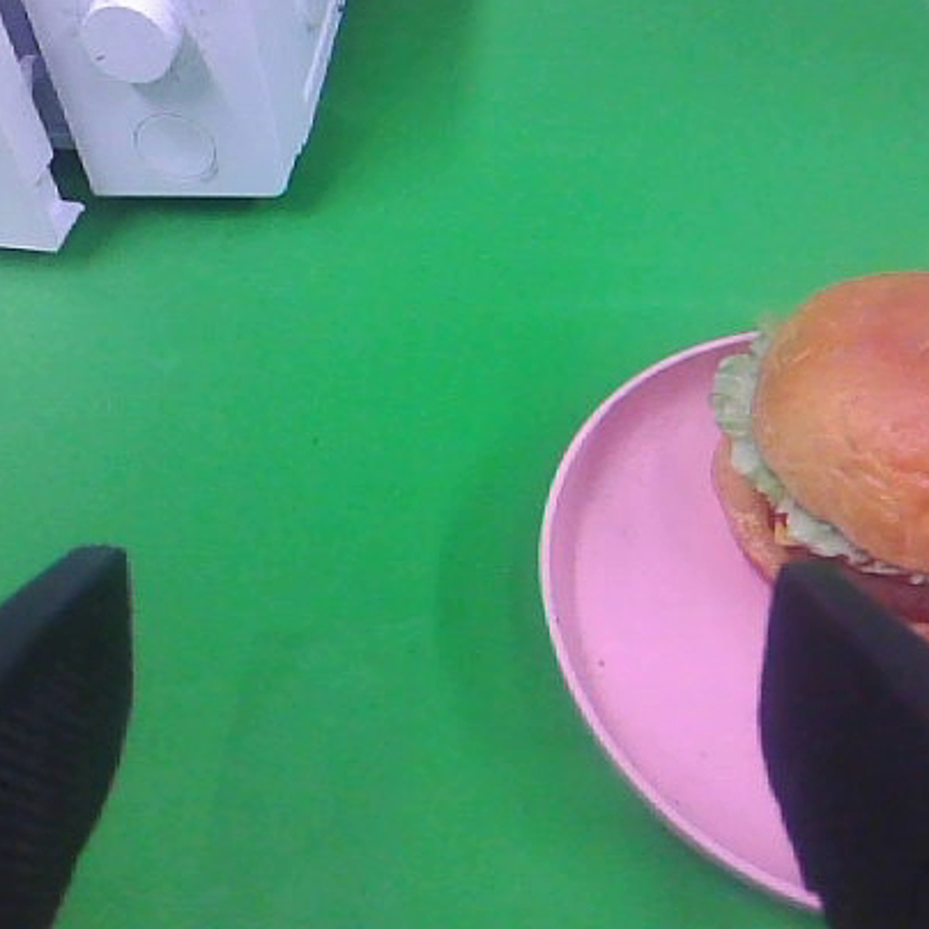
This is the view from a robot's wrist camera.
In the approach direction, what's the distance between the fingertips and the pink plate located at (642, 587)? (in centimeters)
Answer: I'd say 24 cm.
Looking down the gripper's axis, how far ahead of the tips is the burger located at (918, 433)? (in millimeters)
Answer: 190 mm in the pointing direction.
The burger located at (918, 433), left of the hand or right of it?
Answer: Should be right.
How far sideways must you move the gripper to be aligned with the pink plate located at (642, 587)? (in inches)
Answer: About 3 in to the right.
